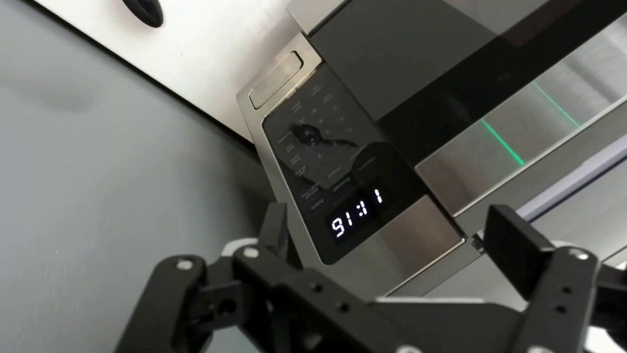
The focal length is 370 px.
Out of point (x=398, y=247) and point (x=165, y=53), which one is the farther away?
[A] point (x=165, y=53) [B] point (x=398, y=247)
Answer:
[A]
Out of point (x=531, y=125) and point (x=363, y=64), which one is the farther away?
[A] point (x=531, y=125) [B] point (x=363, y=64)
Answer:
[B]
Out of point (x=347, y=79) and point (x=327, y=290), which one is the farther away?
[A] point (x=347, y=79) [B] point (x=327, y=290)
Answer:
[A]
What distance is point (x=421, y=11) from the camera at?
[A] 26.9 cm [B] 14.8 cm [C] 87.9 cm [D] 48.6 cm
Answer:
[A]
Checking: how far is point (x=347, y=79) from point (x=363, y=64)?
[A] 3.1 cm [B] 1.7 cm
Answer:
[B]
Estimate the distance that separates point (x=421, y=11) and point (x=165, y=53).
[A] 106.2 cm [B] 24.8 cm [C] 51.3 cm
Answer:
[B]
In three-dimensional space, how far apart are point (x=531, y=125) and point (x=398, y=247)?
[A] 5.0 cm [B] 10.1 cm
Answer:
[B]
